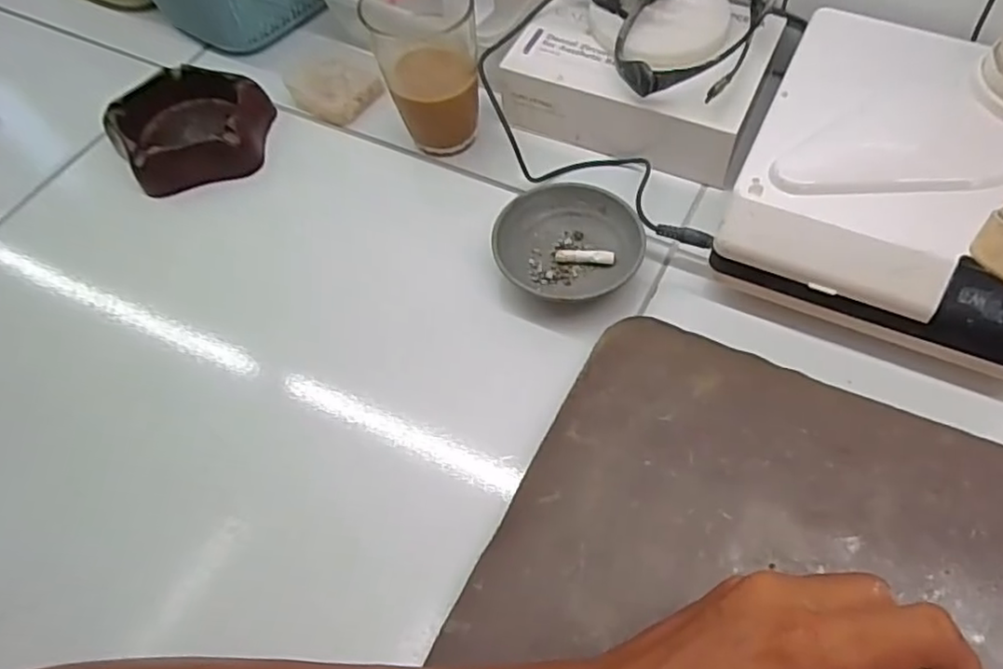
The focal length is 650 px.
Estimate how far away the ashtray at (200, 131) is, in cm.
44.1
